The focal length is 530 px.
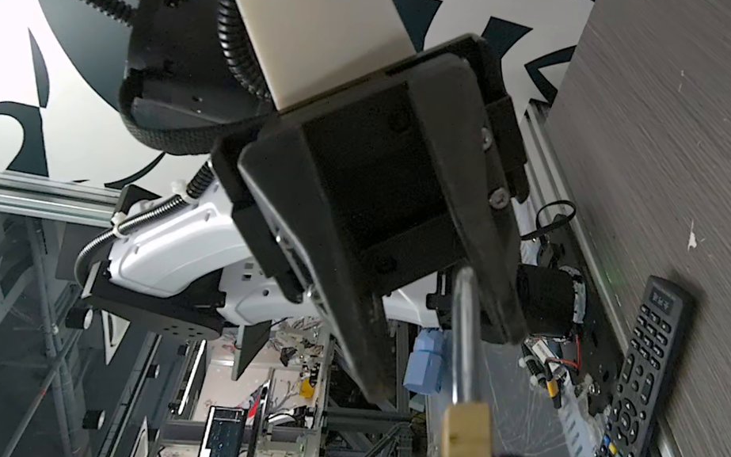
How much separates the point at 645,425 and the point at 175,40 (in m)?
0.370

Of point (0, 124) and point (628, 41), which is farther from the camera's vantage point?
point (0, 124)

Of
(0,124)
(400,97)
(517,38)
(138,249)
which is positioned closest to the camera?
(400,97)

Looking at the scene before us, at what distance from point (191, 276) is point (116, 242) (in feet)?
0.228

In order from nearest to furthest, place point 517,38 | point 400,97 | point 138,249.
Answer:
point 400,97
point 138,249
point 517,38

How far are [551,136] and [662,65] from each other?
0.730 feet

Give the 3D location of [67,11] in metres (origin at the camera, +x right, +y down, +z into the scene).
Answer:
(-0.335, -0.241, 0.678)

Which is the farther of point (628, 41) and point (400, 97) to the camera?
point (628, 41)

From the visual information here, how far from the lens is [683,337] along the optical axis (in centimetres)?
35.4

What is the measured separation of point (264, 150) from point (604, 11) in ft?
1.710

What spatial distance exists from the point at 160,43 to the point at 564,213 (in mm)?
450

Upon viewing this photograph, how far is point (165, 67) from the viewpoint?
233 millimetres

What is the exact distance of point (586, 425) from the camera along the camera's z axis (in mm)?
460

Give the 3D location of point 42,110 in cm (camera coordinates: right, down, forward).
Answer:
(-39.9, -14.7, 76.3)

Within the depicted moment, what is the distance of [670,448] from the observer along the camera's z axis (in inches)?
13.97

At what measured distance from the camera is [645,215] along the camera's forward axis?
16.40 inches

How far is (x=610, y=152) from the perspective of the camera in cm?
48.8

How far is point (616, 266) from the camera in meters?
0.453

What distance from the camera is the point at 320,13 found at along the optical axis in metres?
0.149

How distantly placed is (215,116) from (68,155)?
64.9 cm

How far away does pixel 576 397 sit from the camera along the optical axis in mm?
471

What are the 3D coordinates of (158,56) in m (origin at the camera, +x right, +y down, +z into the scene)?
(-0.081, -0.067, 0.231)
